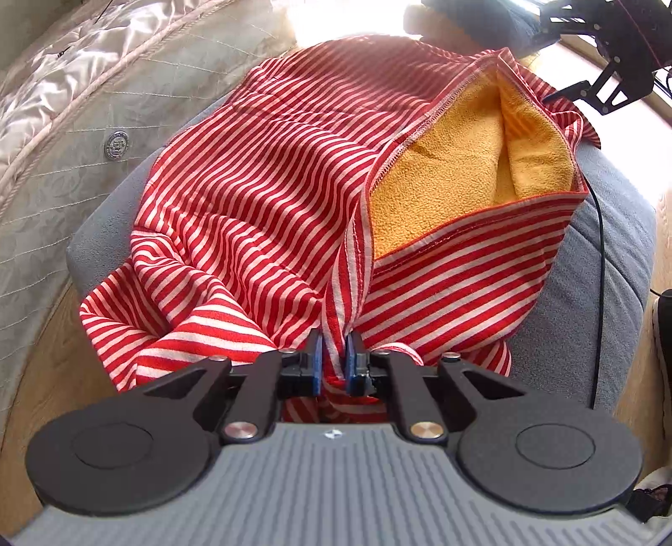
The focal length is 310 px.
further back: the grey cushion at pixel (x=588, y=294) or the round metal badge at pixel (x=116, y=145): the round metal badge
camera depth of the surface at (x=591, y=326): 209 millimetres
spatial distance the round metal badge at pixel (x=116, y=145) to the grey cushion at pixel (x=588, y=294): 614 millimetres
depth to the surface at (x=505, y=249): 180 millimetres
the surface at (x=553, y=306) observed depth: 219 millimetres
